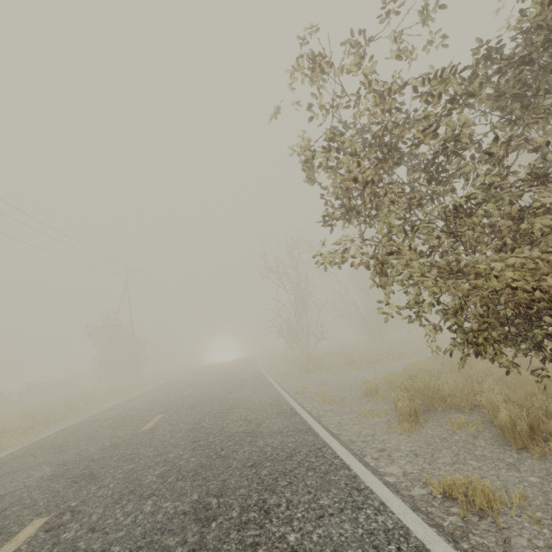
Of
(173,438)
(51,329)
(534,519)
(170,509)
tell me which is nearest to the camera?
(534,519)

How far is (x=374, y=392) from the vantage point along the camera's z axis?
7.29 m

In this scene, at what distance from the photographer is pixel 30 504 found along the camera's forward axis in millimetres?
3498

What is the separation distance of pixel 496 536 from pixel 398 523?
747mm

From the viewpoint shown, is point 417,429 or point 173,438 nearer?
point 417,429

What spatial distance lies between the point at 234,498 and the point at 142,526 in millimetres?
887

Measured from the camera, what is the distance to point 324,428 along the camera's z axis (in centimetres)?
503

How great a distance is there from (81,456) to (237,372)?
523 inches

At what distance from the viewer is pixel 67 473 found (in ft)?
14.4

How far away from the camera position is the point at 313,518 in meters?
2.47

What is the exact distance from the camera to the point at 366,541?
2143 millimetres

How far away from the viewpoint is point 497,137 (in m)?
2.54

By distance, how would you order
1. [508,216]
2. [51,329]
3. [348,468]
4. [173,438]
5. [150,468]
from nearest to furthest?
[508,216], [348,468], [150,468], [173,438], [51,329]

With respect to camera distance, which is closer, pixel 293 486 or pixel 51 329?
pixel 293 486

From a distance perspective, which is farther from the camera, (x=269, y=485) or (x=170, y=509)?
(x=269, y=485)

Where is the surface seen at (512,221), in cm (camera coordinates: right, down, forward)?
(280, -65, 327)

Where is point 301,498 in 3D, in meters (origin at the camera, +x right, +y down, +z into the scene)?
(0.26, 2.26, 2.80)

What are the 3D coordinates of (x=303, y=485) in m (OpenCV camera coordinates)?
(0.30, 2.33, 3.07)

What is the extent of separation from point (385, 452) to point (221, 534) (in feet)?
8.42

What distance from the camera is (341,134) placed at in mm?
3541

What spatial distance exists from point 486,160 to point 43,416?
656 inches

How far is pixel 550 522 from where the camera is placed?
228 cm

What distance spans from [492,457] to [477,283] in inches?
96.3
